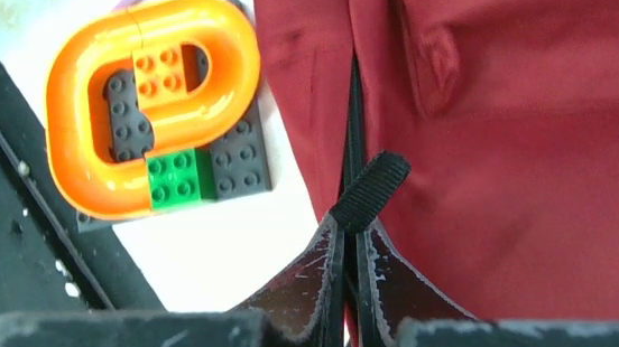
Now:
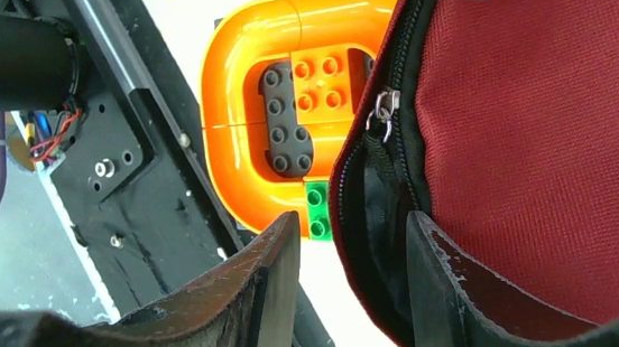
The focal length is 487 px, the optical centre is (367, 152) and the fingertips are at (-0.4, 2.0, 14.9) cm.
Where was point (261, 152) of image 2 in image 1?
[105, 148]
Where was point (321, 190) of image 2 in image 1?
[162, 161]
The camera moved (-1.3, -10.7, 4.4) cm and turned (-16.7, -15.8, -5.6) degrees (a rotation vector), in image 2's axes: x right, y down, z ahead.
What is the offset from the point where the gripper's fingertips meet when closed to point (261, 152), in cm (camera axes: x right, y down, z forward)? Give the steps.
Same point in image 1: (105, 148)
Lens distortion: small
Without the rotation = (105, 148) rotated by (16.7, 15.8, 5.6) degrees = (260, -10)
Shift in y = -10 - 152 = -162 px
Pixels from centre = -10 - 152 = -162 px
Depth = (focal length * move down - pixels from centre * move ahead) / shift = (487 * (-10.7) - (-162) * 4.4) / (-162) = (-5210.9 - (-712.8)) / (-162) = -4498.1 / (-162) = 27.8 cm
Right of the camera = (x - centre x) * depth / focal length = (261 - 367) * 27.8 / 487 = -6.1 cm
Down from the camera = (y - centre y) * depth / focal length = (152 - 152) * 27.8 / 487 = 0.0 cm
Offset = (right, down, depth) - fingertips = (-6.1, 0.0, 27.8) - (-0.4, 2.0, 14.9) = (-5.7, -2.0, 12.9) cm
Between the fingers? no
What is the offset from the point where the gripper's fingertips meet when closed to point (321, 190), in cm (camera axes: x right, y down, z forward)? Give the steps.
Same point in image 1: (162, 161)
Lens distortion: small
Without the rotation = (162, 161) rotated by (16.7, 15.8, 5.6) degrees = (309, 6)
Shift in y = 6 - 190 = -184 px
Pixels from centre = 6 - 152 = -146 px
Depth = (focal length * move down - pixels from centre * move ahead) / shift = (487 * (-10.7) - (-146) * 4.4) / (-184) = (-5210.9 - (-642.4)) / (-184) = -4568.5 / (-184) = 24.8 cm
Right of the camera = (x - centre x) * depth / focal length = (321 - 367) * 24.8 / 487 = -2.3 cm
Down from the camera = (y - centre y) * depth / focal length = (190 - 152) * 24.8 / 487 = 1.9 cm
Offset = (right, down, depth) - fingertips = (-2.3, 1.9, 24.8) - (-0.4, 2.0, 14.9) = (-1.9, -0.1, 9.9) cm
Between the fingers? no
